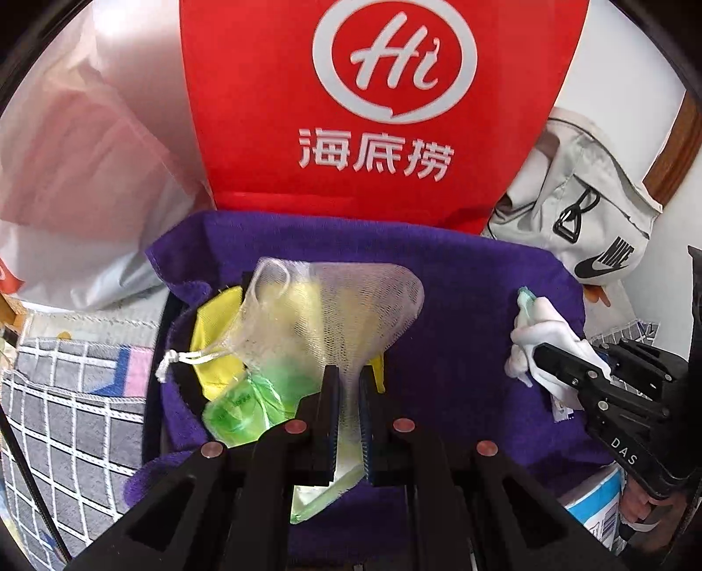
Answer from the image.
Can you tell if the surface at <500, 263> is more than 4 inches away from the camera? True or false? True.
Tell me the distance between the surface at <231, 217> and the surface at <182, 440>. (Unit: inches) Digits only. 5.8
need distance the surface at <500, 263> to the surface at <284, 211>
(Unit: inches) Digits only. 7.3
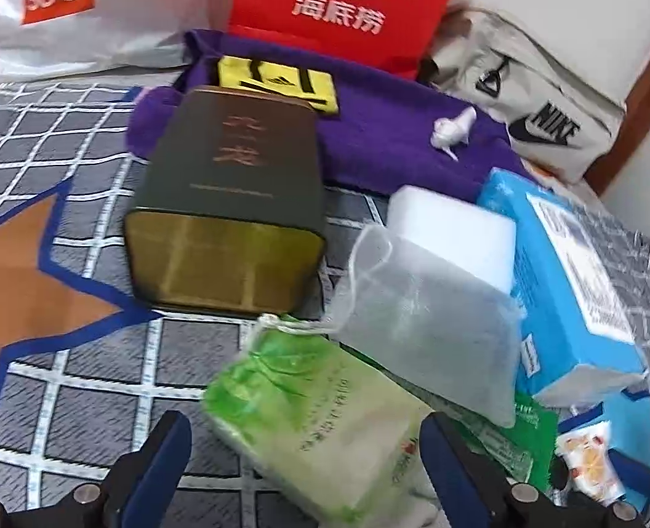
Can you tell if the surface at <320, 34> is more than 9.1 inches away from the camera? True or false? True.
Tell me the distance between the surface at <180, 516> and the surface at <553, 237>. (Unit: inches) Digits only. 9.9
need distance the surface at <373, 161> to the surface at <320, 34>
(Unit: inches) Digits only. 8.8
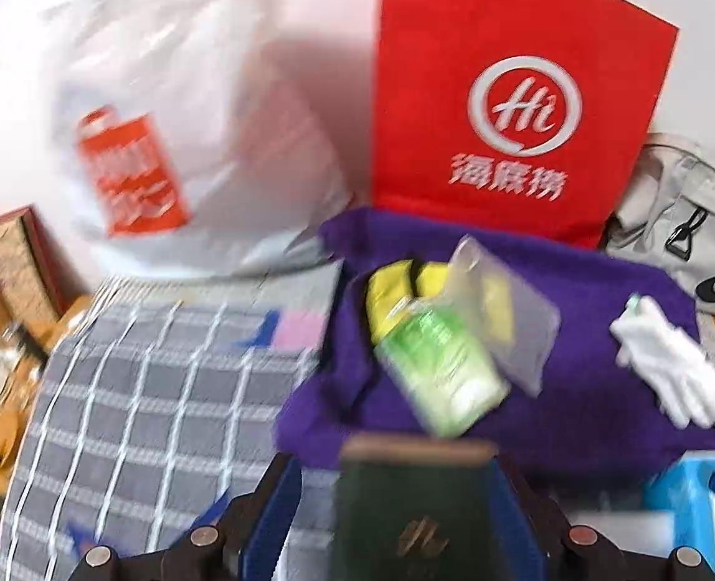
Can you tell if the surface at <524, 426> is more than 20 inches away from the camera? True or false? False.
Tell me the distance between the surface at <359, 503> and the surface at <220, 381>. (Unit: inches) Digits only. 5.9
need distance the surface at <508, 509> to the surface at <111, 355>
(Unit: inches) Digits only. 12.0
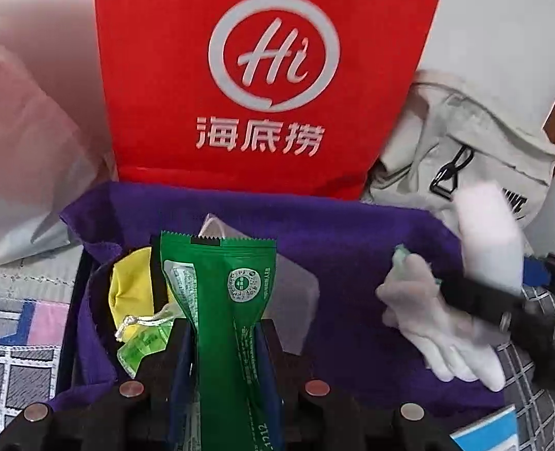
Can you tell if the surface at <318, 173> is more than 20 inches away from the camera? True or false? False.
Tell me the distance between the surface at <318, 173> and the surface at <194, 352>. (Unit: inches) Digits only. 7.7
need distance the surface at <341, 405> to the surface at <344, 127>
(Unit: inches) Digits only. 8.2
